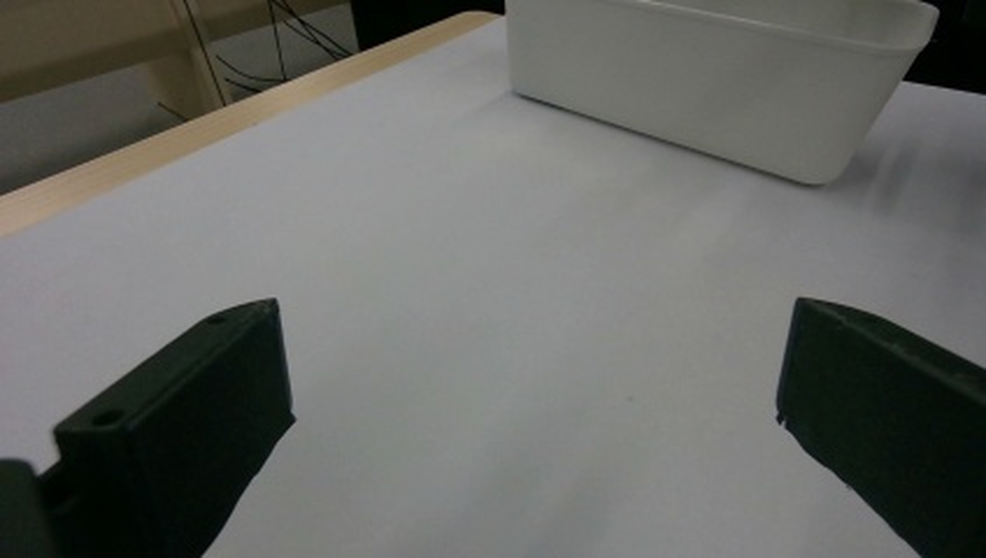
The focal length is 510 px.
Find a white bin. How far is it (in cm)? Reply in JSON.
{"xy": [759, 80], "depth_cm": 31.5}
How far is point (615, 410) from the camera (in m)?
0.22
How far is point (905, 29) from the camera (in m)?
0.31
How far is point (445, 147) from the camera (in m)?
0.39
